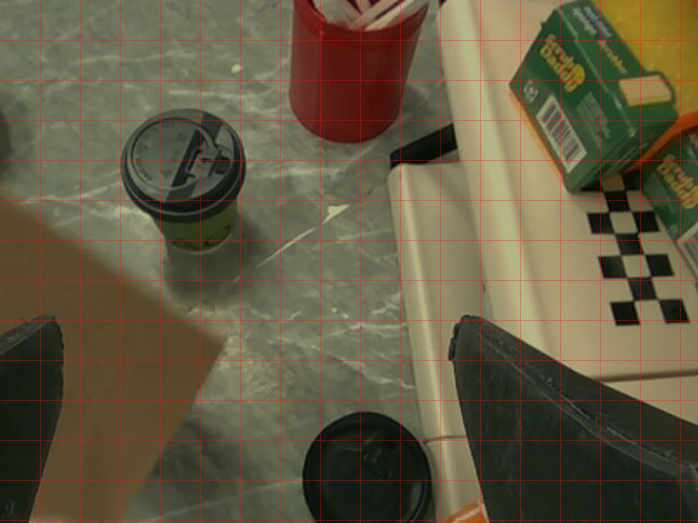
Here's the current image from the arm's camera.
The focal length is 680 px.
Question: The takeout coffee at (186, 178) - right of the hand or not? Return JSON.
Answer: {"result": false}

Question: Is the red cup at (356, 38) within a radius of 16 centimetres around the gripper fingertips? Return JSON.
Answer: {"result": false}

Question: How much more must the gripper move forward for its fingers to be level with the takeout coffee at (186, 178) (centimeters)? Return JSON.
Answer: {"result_cm": 26.2}

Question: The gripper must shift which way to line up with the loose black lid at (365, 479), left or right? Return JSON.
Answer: {"result": "right"}

